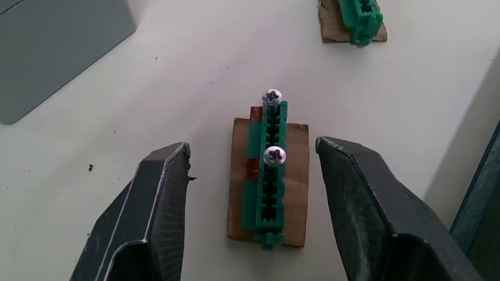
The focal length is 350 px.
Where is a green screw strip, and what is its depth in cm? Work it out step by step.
Position in the image: (268, 163)
Endpoints: (262, 247), (266, 105)
Size in pixels = √((266 − 262)² + (247 − 105)²) = 142 px
Real size ≈ 4.4 cm
Distance from the camera = focal length × real size / size in pixels = 350 × 4.4 / 142 = 10.8 cm
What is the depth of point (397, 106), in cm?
12.9
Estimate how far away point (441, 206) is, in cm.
11.2
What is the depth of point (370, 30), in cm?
13.5
